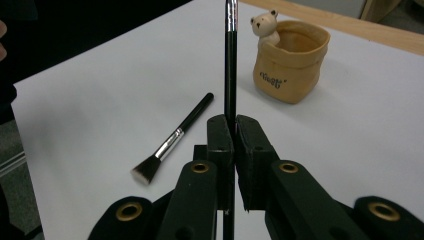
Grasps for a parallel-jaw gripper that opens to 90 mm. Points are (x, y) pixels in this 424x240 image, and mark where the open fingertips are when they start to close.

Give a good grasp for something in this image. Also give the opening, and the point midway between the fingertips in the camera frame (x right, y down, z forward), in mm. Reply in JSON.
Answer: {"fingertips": [[171, 128], [190, 138]], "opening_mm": 33, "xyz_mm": [-39, 17, 274]}

